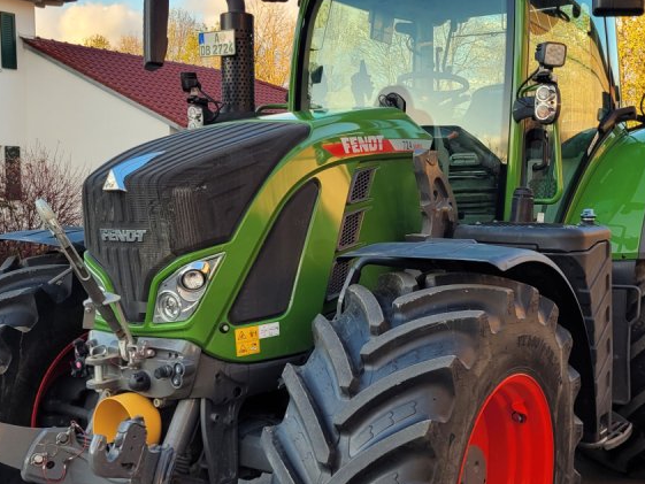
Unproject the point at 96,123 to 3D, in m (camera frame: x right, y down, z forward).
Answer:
(-5.22, -2.73, 20.89)

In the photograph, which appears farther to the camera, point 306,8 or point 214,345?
point 306,8

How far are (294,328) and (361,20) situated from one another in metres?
1.64

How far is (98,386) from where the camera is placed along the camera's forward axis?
2777mm

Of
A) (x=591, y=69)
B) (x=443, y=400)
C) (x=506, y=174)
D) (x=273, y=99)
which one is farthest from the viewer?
(x=273, y=99)

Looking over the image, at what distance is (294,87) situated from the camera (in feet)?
13.8

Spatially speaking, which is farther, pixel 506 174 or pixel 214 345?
pixel 506 174

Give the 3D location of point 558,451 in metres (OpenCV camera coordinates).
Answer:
(0.77, 0.68, 2.84)

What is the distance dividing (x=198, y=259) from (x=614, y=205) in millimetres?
2096

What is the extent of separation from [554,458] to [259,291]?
1.10m

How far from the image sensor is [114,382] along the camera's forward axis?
2.78 meters

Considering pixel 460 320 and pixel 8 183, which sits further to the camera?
pixel 8 183

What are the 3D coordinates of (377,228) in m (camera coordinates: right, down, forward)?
(0.20, -0.05, 3.20)

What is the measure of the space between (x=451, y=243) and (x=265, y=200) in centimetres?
61

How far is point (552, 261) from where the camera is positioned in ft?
9.93

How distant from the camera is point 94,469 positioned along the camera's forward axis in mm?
2420

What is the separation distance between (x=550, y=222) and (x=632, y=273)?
419mm

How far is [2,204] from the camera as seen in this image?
39.0ft

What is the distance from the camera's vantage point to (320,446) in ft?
7.36

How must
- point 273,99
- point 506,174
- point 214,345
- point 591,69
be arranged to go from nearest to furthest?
point 214,345, point 506,174, point 591,69, point 273,99

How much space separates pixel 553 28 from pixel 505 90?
0.50 metres

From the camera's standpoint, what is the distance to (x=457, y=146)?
3672 mm

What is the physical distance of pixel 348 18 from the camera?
4.01 meters
